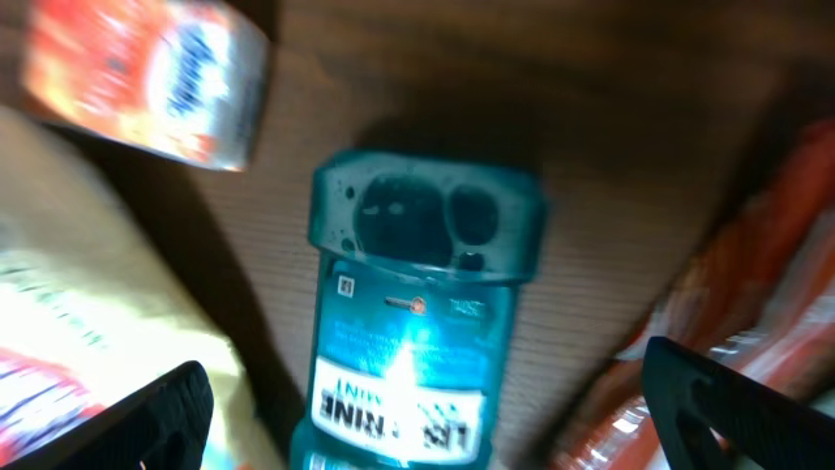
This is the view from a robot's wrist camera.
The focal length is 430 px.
- Image vertical correction to aim the jaws at the teal bottle at (x=427, y=223): up
- camera-to-teal bottle at (x=427, y=223) distance (metres): 0.122
- side shift to align with the teal bottle at (x=427, y=223) (metres; count right as positive): 0.004
